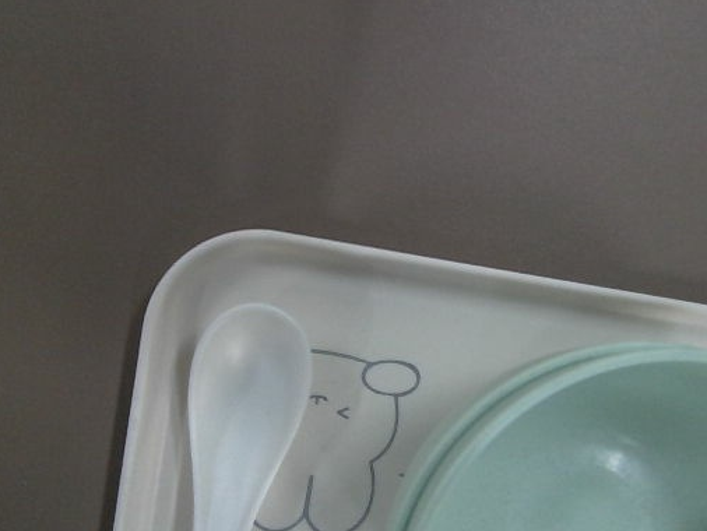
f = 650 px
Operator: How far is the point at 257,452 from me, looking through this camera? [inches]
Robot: 7.8
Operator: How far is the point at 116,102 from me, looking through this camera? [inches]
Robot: 7.9
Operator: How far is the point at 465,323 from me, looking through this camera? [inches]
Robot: 8.5
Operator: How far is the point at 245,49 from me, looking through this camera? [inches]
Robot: 8.1
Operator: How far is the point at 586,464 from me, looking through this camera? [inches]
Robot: 7.9
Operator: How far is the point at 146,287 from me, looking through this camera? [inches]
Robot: 8.1
